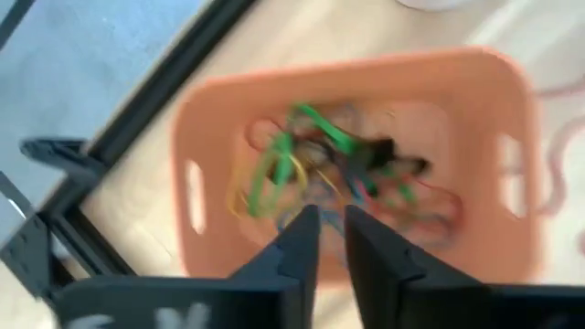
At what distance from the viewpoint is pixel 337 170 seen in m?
0.230

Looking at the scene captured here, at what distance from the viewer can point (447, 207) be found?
0.230 meters

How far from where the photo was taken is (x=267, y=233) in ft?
0.820

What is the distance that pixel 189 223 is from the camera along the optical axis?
19.2 centimetres

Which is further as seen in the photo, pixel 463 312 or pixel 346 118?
pixel 346 118

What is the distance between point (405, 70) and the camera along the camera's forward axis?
6.74 inches

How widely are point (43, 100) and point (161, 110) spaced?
44.16 inches

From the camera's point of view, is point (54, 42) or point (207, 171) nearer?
point (207, 171)

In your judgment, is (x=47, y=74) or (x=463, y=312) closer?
(x=463, y=312)

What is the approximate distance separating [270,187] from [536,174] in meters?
0.175

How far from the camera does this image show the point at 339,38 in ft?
0.783

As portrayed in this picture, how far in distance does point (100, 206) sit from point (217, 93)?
7.33 inches

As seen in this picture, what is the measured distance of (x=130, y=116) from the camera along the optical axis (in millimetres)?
258

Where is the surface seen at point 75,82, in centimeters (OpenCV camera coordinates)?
(-76.4, -29.6, 101.8)

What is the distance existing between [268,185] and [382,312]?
18.5 centimetres

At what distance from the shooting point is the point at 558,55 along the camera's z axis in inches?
8.48

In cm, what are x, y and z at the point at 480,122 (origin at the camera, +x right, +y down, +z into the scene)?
(12.2, -3.0, 19.4)

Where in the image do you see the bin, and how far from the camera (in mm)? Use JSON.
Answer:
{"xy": [366, 155], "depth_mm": 221}
